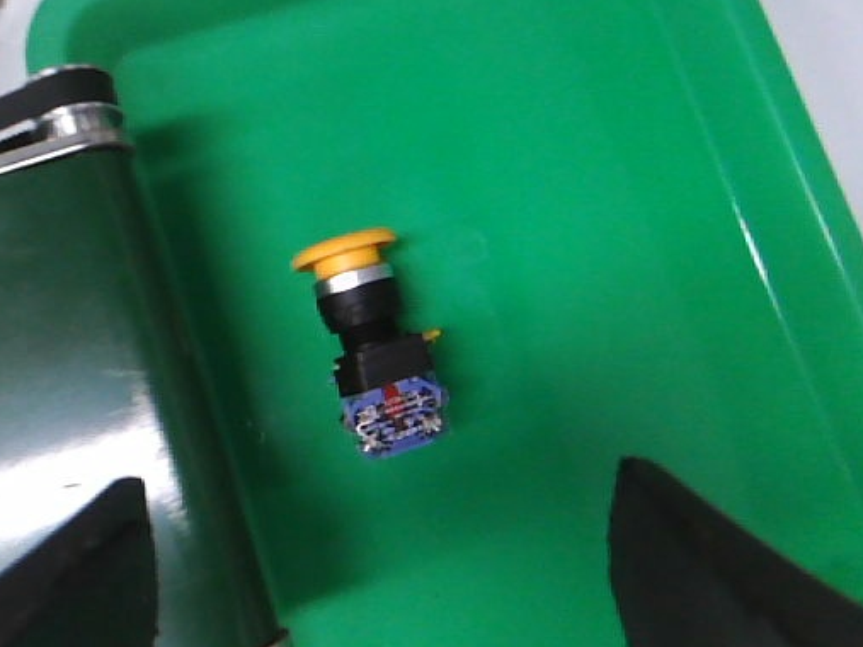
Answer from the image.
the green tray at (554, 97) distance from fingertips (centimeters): 25
